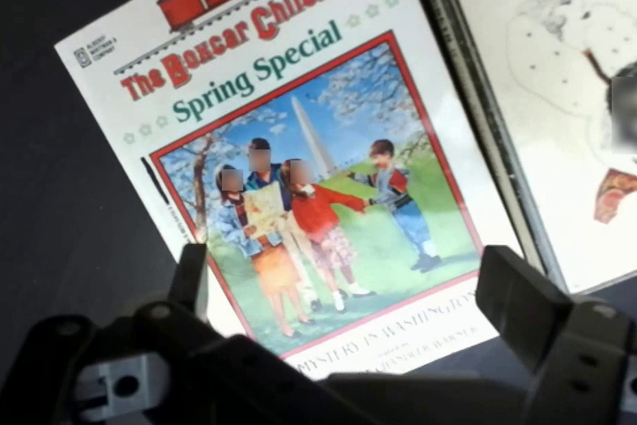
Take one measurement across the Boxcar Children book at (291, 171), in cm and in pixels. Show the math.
Real size ≈ 13.9 cm
Edge pixels: (157, 226), (460, 102)
Size in pixels = √((460 - 157)² + (226 - 102)²) = 327 px
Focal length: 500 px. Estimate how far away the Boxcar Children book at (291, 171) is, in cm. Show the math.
Distance = focal length × real size / size in pixels = 500 × 13.9 / 327 = 21.3 cm
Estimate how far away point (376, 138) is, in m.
0.213
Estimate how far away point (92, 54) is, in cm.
21.0
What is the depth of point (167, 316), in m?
0.113
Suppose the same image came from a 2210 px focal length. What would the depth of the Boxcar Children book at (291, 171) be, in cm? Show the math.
Distance = focal length × real size / size in pixels = 2210 × 13.9 / 327 = 93.9 cm
